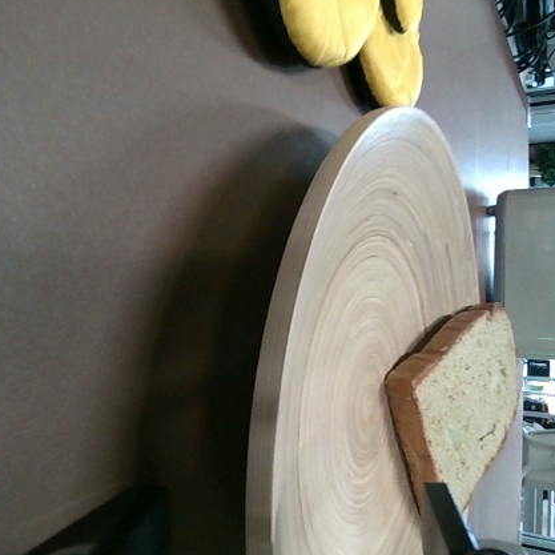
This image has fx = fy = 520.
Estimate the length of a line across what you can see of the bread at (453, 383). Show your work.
True size: about 11.1 cm
Edge pixels: (440, 328), (478, 480)
Size in pixels = sqrt((478 - 440)^2 + (480 - 328)^2) = 157 px
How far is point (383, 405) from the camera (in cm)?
29.9
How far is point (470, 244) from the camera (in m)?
0.382
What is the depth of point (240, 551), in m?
0.191
